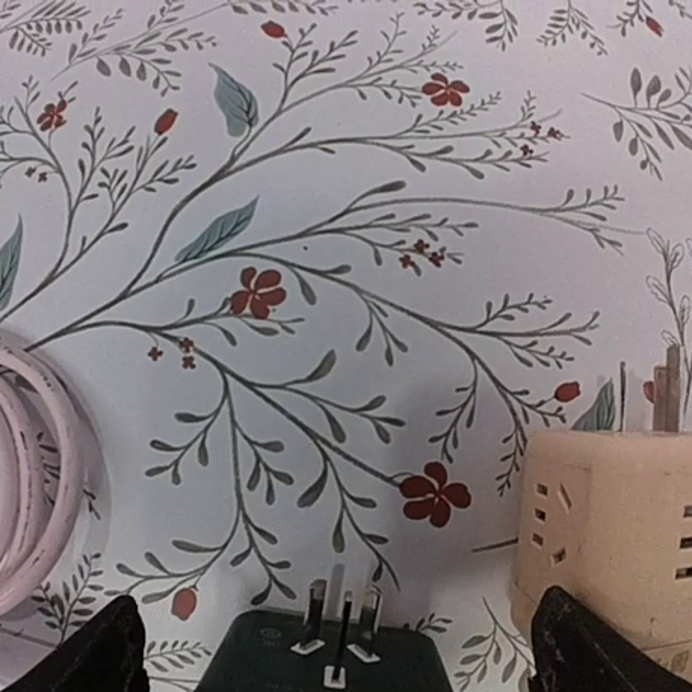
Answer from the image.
(1) If the black plug at pixel (330, 677) is pushed straight away from the beige cube socket at pixel (654, 529), which way does the black plug at pixel (330, 677) slide in the image, right or left?
Solution: left
(2) Facing the camera, which way do I nudge the black plug at pixel (330, 677) so it gets nearer the beige cube socket at pixel (654, 529), my right or left?
Solution: left
(3) Looking from the bottom of the picture upward, is the beige cube socket at pixel (654, 529) seen later than the black plug at pixel (330, 677)?
Solution: yes
